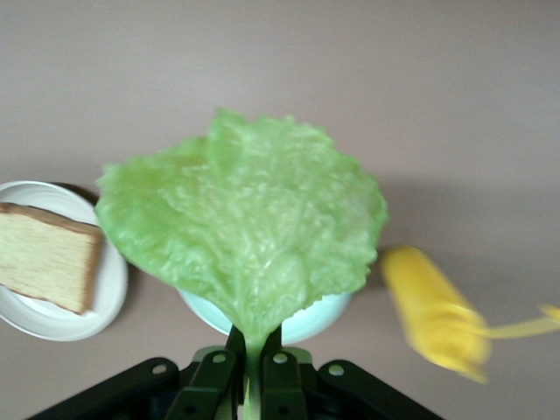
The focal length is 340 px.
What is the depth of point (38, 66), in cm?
36.9
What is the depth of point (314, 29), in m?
0.332
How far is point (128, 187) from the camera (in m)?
0.135
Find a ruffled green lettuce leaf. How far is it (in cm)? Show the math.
Pixel: (245, 236)
Endpoints: (171, 147), (336, 294)
Size in the image = sqrt((336 - 171)^2 + (294 - 147)^2) = 221 px
Real size ≈ 9.0 cm
Depth = focal length * real size / size in the image = 340 * 9.0 / 221 = 13.8 cm
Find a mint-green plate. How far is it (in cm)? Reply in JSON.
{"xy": [315, 319], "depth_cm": 37.6}
